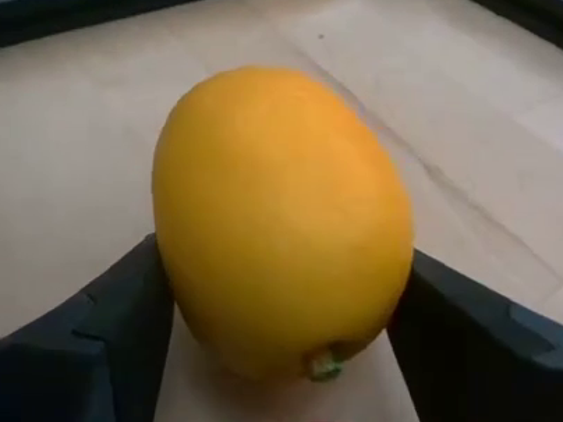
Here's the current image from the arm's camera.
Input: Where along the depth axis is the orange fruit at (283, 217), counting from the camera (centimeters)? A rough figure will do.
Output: 7cm.
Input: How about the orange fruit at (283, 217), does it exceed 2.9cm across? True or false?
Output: True.
